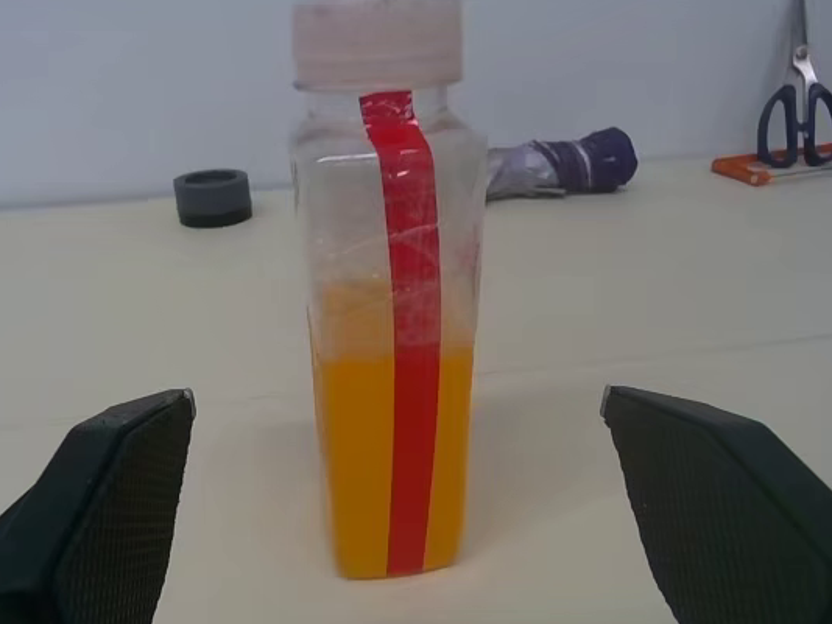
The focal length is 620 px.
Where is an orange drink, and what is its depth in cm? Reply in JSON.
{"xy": [387, 464], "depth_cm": 17.0}
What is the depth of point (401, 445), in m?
0.167
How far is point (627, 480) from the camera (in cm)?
9.9
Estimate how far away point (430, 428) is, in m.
0.165
